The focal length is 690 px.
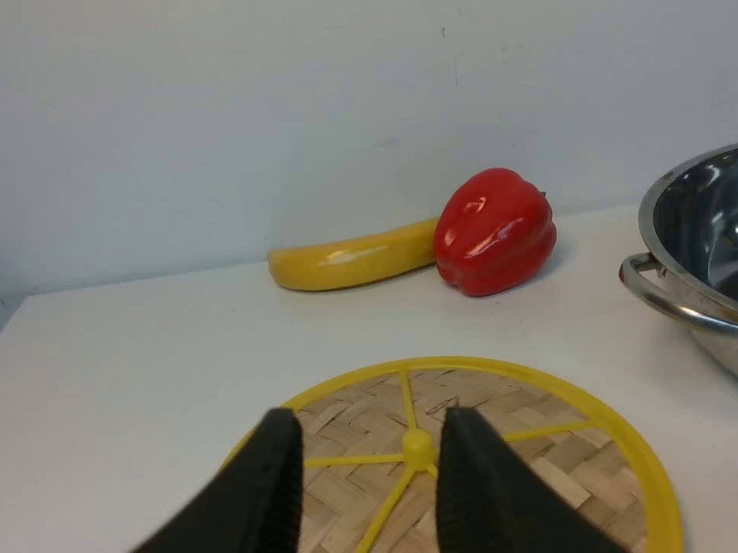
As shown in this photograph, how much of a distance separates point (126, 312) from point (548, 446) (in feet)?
1.10

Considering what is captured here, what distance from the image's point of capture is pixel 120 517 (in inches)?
13.57

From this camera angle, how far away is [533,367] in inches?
15.92

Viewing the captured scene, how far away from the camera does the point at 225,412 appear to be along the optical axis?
408mm

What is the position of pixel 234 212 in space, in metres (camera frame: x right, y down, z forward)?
(-0.106, -0.051, 0.544)

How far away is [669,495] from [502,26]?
328mm

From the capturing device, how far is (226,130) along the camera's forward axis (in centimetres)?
51.1

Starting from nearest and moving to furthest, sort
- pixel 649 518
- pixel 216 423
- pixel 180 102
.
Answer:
pixel 649 518, pixel 216 423, pixel 180 102

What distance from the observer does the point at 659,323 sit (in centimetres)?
42.5

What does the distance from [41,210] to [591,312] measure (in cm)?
40.7

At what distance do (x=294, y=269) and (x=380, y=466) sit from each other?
214mm

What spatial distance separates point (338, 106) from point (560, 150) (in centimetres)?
17.4

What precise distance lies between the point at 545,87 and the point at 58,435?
403mm

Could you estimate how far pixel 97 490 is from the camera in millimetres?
363

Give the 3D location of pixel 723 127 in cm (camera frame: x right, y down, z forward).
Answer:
(27.0, -11.4, 54.0)

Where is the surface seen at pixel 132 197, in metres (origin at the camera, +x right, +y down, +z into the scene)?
(-0.181, -0.061, 0.530)

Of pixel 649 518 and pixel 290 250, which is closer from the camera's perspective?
pixel 649 518

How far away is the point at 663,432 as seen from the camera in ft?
1.15

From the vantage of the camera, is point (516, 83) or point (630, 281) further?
point (516, 83)

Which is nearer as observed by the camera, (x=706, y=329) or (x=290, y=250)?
(x=706, y=329)

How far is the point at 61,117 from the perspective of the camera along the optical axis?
0.49 m

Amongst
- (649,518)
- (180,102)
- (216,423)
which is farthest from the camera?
(180,102)

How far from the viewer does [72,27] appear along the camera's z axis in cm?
46.5
